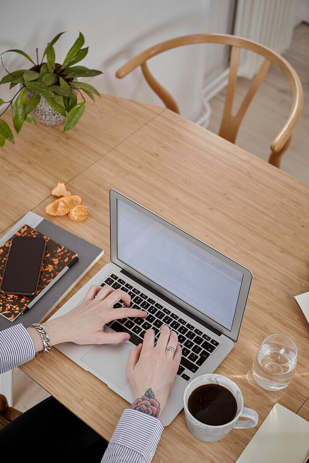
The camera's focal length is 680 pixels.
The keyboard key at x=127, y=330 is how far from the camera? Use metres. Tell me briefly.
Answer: Looks like 1.30 m.
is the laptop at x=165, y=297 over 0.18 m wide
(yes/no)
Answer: yes
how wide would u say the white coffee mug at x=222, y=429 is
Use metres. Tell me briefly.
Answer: Approximately 0.11 m.
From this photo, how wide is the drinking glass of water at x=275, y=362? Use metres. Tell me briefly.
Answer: I'd estimate 0.08 m.
